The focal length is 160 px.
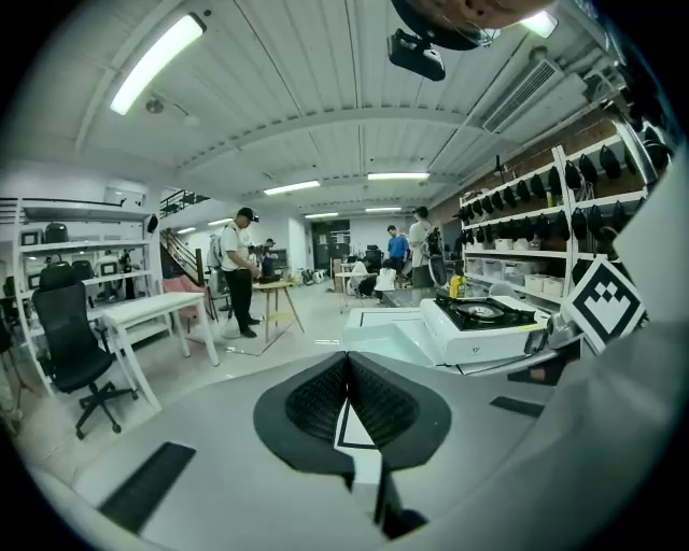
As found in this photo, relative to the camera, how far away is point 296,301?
12.371ft

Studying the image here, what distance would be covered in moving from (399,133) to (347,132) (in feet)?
2.85

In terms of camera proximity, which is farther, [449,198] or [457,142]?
[449,198]

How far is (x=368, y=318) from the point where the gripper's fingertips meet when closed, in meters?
0.53

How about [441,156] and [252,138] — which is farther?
[441,156]

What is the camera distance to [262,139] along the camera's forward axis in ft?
5.80

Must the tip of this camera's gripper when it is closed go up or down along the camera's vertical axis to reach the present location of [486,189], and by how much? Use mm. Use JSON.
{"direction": "up", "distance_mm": 1383}

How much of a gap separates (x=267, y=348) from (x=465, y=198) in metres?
4.01

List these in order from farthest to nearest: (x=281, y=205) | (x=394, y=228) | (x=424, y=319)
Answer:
(x=281, y=205)
(x=394, y=228)
(x=424, y=319)

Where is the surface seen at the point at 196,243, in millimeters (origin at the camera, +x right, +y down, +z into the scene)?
(-5232, -1020, 4537)

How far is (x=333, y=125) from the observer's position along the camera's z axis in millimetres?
1711

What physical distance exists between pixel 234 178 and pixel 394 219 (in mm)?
4775

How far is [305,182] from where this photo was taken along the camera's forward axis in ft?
9.99

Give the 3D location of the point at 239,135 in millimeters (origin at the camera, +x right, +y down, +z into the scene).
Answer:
(-1580, -2081, 1749)

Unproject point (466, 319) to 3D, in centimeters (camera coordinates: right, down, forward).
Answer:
(28.5, 10.9, 31.8)

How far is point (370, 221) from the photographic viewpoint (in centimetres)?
524.8

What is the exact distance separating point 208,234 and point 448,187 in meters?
7.80

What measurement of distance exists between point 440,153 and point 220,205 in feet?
20.33

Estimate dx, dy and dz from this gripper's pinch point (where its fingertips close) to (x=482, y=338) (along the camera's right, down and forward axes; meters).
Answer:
(0.272, 0.080, 0.146)

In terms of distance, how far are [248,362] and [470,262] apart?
3748 millimetres

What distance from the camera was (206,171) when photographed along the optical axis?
7.803 ft

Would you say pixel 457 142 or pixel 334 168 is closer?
pixel 457 142

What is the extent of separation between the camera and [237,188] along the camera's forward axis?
3.52 m

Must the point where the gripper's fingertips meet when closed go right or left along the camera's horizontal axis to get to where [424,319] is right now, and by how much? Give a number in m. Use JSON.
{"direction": "right", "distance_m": 0.237}

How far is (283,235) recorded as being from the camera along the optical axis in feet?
16.38

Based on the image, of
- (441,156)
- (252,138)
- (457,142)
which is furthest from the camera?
(441,156)

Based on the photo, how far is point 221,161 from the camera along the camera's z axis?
89.43 inches
